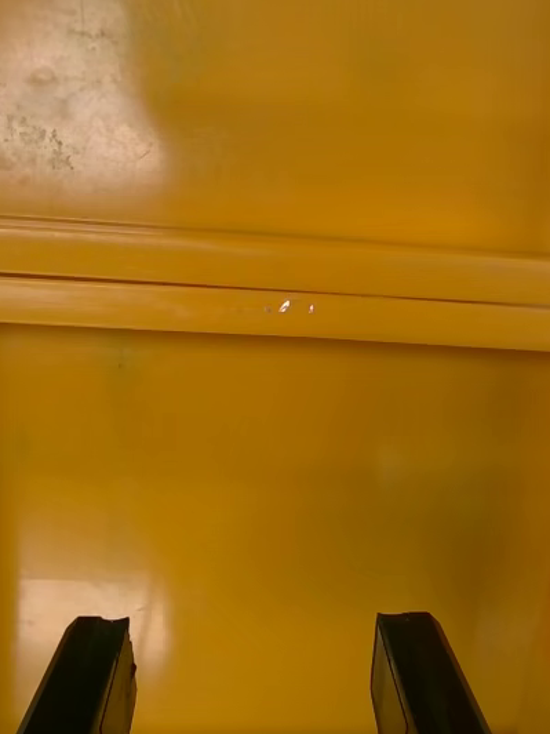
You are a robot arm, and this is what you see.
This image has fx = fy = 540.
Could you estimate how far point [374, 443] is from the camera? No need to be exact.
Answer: 26 centimetres
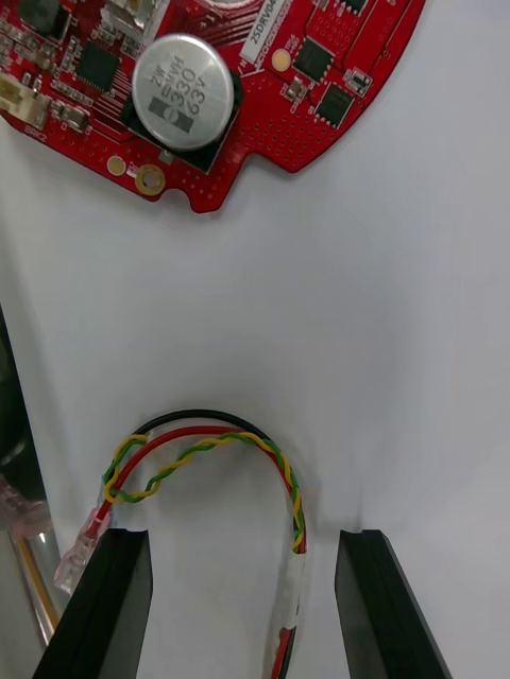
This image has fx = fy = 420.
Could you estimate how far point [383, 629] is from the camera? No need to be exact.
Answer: 7 centimetres
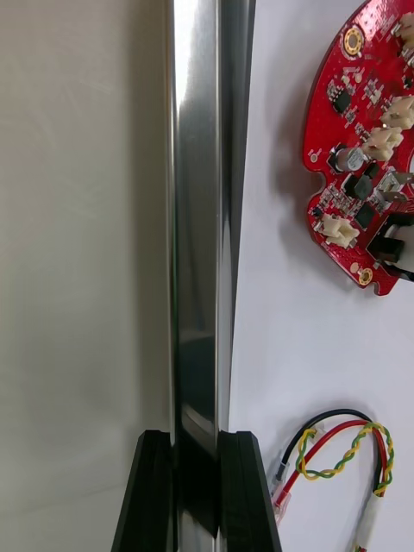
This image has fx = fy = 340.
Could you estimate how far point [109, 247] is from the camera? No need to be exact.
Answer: 10 centimetres
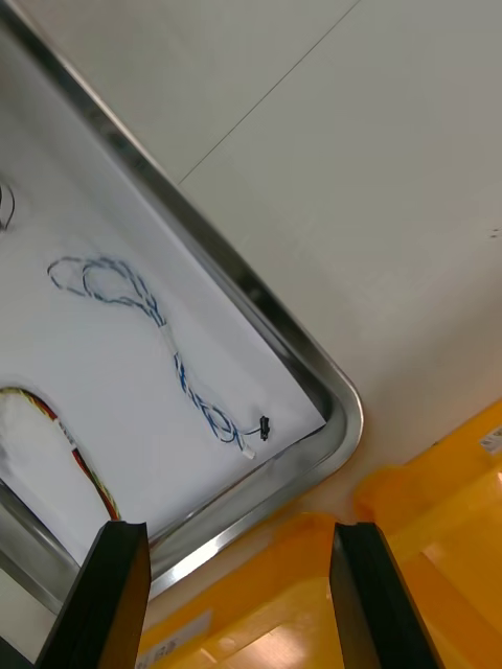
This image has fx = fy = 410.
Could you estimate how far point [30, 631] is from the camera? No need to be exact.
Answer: 33 centimetres
